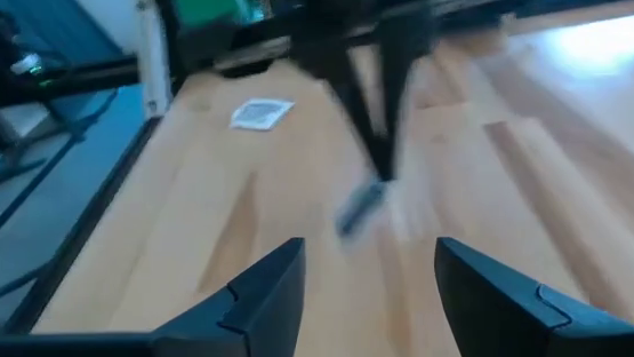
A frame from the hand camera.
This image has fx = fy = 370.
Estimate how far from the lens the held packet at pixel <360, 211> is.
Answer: Estimated at 25.4cm.
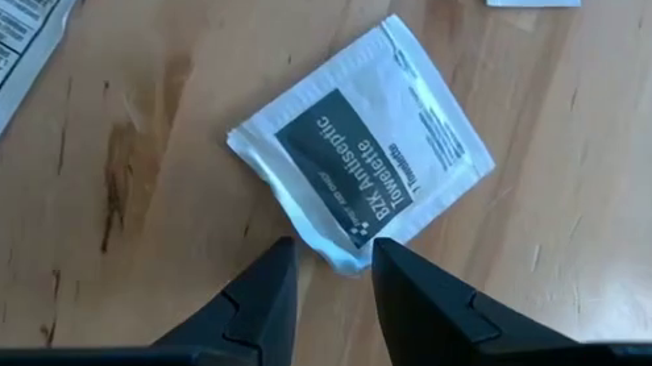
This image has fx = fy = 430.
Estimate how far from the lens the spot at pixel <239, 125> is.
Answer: Estimated at 9.8cm.
